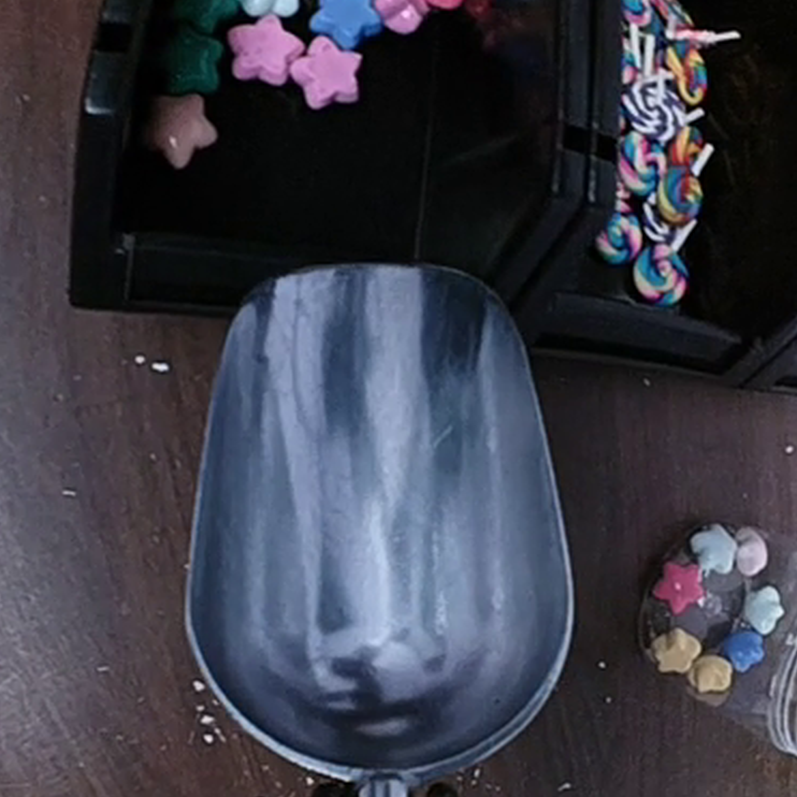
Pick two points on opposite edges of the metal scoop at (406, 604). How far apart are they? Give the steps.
Actual size ≈ 5.7 cm
Opposite edges: (187, 604), (572, 604)
Apparent size = 572 - 187 = 385 px
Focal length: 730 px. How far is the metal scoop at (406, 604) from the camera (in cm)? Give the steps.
Distance = focal length * actual size / apparent size = 730 * 5.7 / 385 = 10.8 cm
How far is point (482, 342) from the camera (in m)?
0.129
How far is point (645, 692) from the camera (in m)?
0.326
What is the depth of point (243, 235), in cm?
22.1
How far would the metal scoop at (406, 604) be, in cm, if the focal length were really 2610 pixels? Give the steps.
Distance = focal length * actual size / apparent size = 2610 * 5.7 / 385 = 38.6 cm
